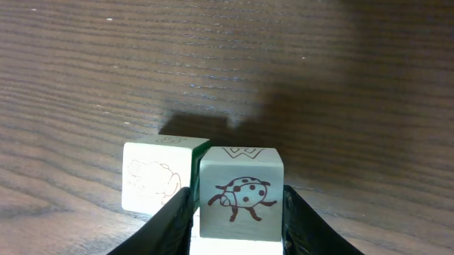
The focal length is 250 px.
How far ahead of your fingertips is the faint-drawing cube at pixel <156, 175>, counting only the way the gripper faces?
0.008 metres

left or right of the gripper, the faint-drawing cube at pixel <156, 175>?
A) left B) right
A) left

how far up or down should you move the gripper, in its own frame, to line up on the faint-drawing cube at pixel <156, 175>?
0.009 metres up

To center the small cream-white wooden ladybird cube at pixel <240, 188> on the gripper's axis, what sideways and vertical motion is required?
0.003 metres to the right, 0.011 metres up

